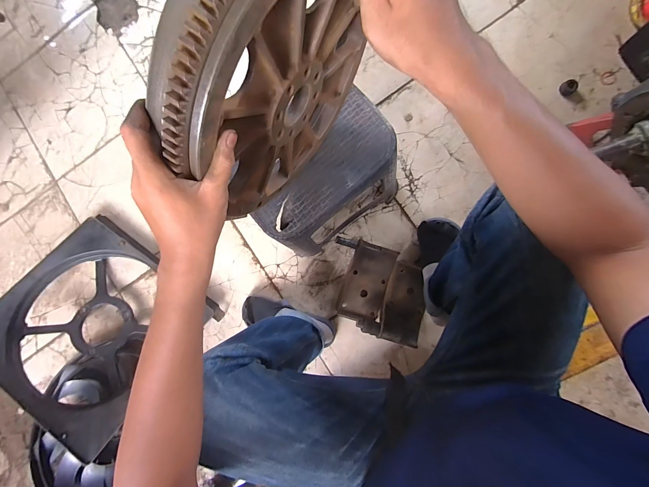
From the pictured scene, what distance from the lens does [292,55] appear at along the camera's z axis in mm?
273

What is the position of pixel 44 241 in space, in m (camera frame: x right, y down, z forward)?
(-0.879, -0.006, 0.904)

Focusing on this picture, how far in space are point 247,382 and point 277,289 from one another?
45.0cm

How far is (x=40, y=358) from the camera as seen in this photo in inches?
34.11

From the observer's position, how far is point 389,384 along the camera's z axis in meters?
0.466

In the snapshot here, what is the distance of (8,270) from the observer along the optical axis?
2.984ft

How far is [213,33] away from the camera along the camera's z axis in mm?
182

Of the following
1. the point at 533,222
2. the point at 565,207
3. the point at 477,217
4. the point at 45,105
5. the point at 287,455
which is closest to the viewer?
the point at 565,207

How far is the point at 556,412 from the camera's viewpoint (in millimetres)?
257

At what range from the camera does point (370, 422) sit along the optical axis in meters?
0.414

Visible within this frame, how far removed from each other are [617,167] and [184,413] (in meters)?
0.776

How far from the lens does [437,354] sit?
47.4 cm

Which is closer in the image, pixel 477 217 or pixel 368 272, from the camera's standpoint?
pixel 477 217

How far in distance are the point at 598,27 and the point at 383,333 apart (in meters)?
0.947

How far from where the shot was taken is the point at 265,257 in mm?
803

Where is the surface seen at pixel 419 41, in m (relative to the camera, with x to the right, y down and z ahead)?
(0.070, -0.148, 0.210)

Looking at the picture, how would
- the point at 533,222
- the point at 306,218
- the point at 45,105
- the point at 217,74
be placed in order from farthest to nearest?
the point at 45,105 > the point at 306,218 > the point at 533,222 > the point at 217,74

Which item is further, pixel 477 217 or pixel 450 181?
pixel 450 181

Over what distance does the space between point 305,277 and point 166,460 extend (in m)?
0.546

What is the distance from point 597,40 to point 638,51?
0.108 m

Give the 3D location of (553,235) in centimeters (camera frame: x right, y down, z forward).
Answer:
(21.3, -0.8, 26.8)

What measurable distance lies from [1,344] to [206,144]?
0.935 meters

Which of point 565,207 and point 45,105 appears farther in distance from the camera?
point 45,105
